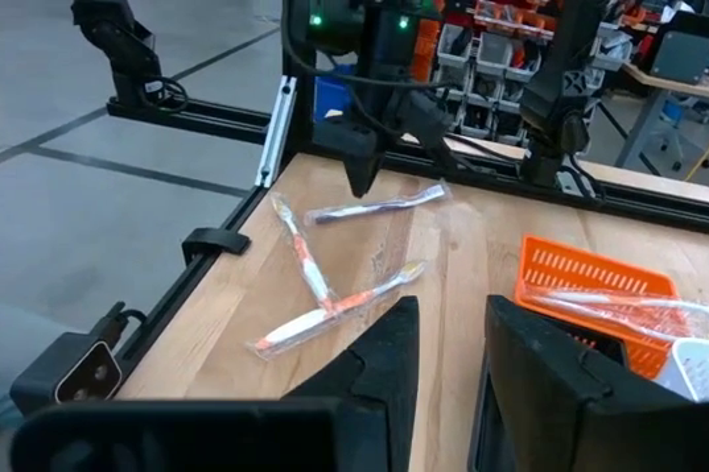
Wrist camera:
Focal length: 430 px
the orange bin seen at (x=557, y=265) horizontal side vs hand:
right
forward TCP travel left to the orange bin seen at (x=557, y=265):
30.9 cm
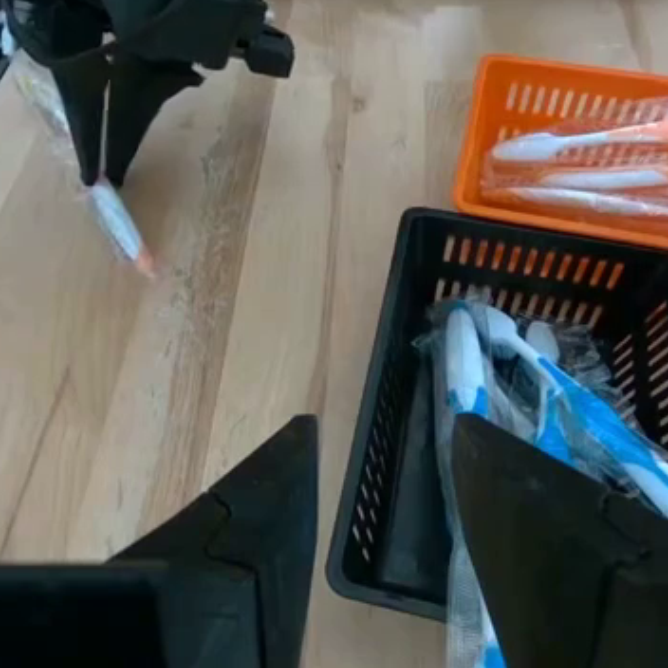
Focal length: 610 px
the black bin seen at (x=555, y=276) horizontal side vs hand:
right
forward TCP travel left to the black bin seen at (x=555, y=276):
15.5 cm
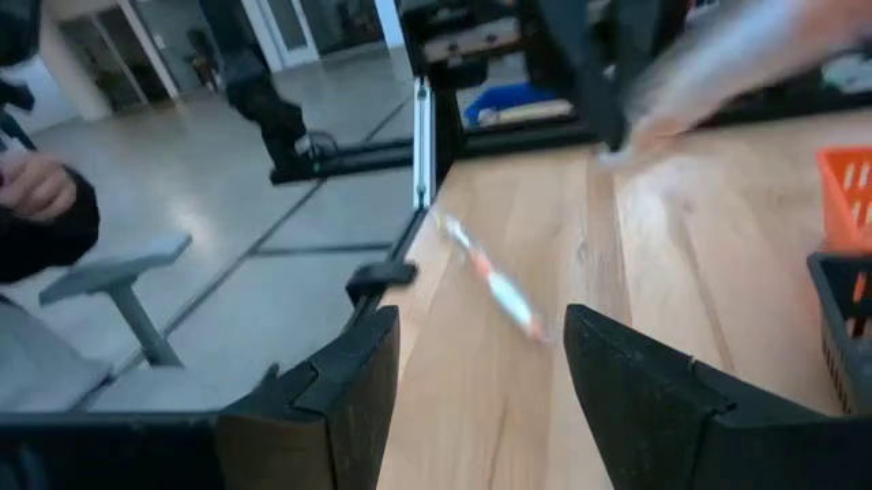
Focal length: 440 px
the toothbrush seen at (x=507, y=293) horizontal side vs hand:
right
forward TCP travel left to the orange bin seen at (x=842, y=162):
17.6 cm
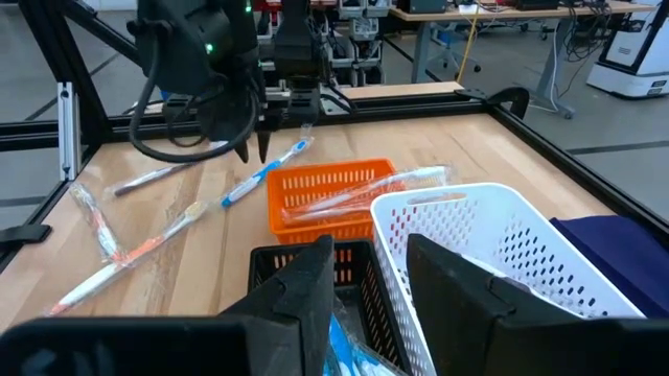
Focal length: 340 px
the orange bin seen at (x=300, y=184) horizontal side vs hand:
left
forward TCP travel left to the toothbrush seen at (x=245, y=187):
33.7 cm
